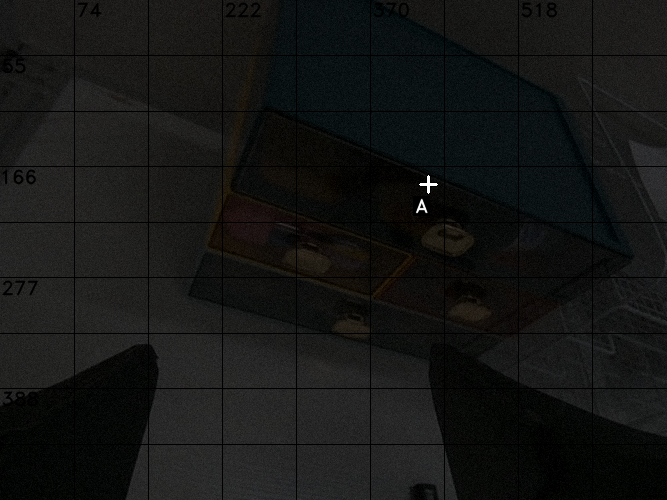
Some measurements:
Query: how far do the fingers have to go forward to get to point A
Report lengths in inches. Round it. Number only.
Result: 8
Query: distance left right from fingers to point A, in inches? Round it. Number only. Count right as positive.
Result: +4
